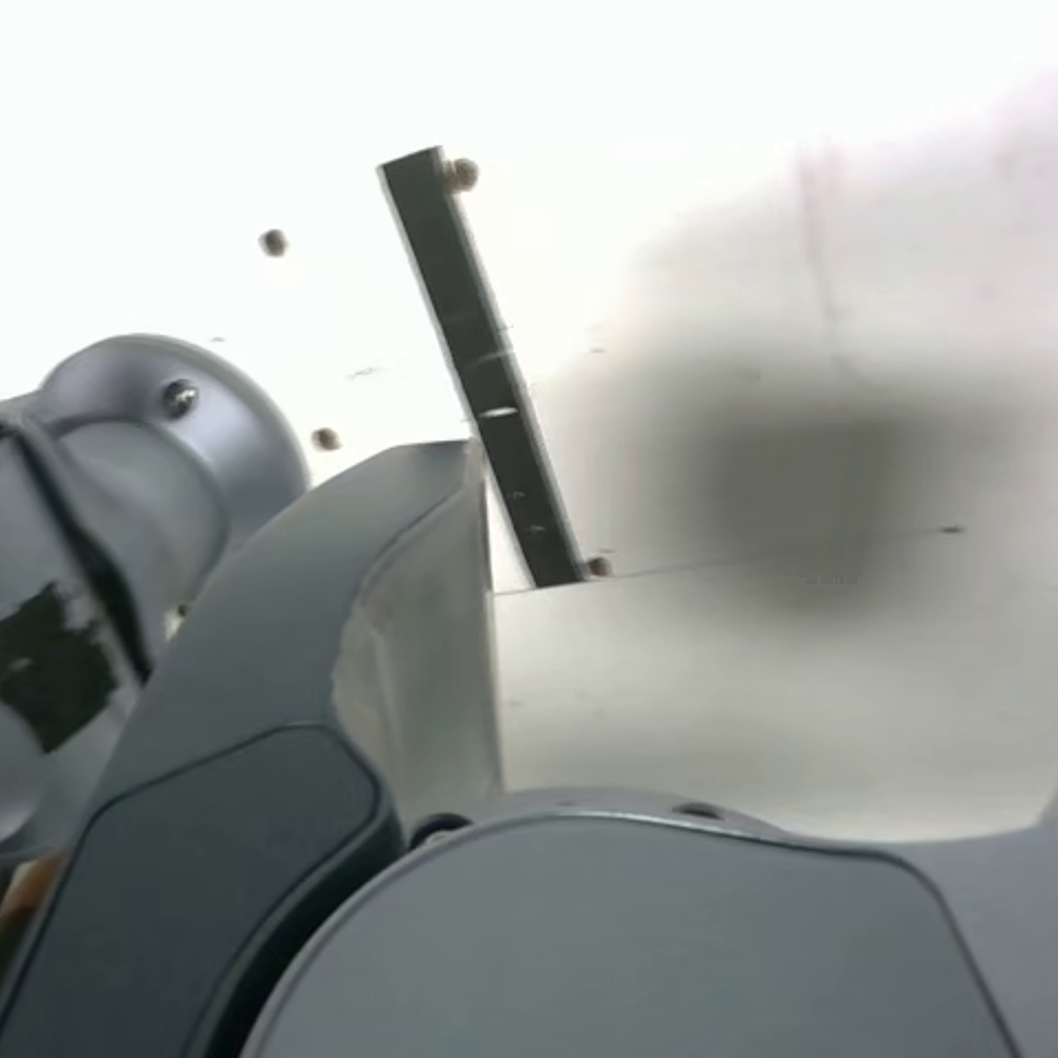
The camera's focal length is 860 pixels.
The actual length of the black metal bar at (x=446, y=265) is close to 14.7cm.
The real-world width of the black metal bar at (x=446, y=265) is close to 1.9cm.
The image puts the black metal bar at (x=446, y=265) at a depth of 25.7cm.
